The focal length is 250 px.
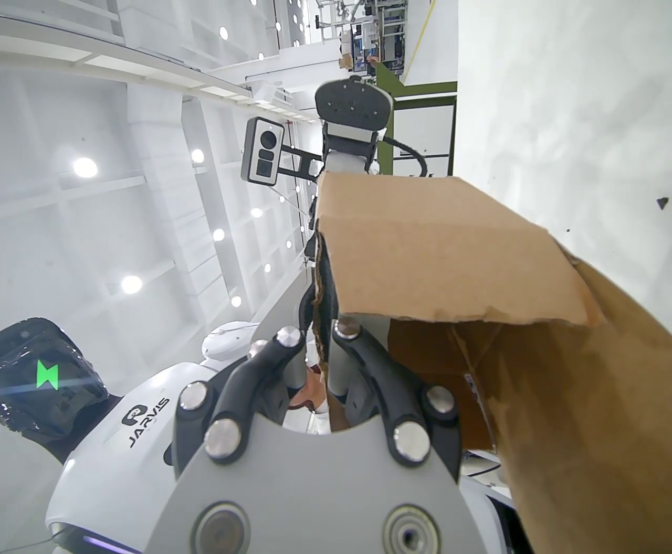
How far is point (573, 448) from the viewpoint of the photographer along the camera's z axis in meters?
0.072

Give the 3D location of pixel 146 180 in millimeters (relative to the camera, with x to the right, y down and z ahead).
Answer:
(-3042, -1364, 3854)

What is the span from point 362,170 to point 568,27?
0.222 m

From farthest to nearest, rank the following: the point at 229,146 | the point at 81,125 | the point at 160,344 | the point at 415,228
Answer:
the point at 229,146 → the point at 160,344 → the point at 81,125 → the point at 415,228

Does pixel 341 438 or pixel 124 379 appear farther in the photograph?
pixel 124 379

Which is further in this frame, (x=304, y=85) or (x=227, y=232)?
(x=227, y=232)

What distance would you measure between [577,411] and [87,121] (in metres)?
4.923

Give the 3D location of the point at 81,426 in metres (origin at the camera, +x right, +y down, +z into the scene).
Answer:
(-0.414, 0.265, 0.358)

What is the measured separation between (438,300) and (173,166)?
5.144 metres

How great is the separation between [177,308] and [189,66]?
4.055m

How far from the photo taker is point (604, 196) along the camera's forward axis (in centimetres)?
18.0

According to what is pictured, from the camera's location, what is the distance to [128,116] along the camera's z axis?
348.0 cm

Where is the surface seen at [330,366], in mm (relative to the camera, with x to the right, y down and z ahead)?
(-2, 37, 90)

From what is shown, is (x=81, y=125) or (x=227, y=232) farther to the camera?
(x=227, y=232)

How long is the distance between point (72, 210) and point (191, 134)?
232.4cm

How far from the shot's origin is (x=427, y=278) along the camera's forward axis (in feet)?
0.244

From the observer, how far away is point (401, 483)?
0.048m

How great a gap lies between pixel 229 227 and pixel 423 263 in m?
5.251

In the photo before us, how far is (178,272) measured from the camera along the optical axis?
14.325 ft

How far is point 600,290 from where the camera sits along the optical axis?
0.074 meters

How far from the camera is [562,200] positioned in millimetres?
229

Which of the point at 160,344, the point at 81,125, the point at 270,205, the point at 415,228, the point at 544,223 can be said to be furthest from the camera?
the point at 270,205

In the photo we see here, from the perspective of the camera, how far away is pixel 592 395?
0.071 m
